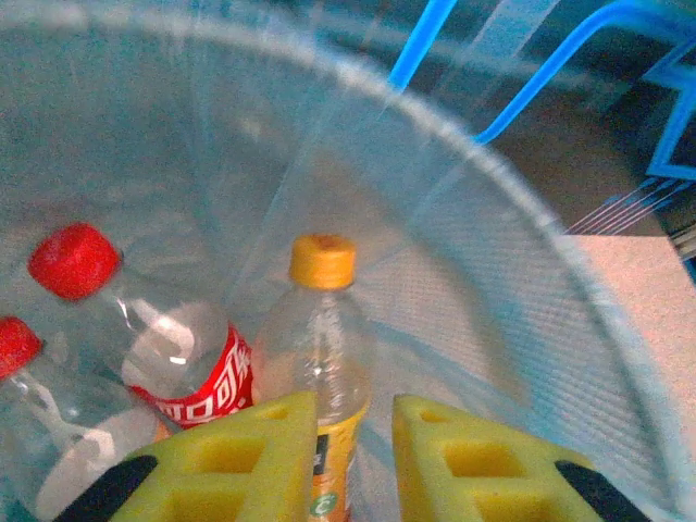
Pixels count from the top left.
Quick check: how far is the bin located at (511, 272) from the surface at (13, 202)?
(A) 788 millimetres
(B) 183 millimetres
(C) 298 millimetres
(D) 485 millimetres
B

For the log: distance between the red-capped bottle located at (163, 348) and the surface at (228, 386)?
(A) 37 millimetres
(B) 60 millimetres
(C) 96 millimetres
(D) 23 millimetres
A

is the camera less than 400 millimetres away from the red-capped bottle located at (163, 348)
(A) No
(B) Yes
B

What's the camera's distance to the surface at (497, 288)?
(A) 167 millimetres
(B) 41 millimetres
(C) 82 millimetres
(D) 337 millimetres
A

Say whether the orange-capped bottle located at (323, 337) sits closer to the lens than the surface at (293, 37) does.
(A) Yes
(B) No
B

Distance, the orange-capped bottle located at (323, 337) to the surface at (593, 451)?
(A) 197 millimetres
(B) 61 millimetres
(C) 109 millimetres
C

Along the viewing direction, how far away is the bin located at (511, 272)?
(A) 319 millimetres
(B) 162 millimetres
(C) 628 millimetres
B

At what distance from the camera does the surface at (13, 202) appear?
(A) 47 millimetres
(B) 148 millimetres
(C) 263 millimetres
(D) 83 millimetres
B

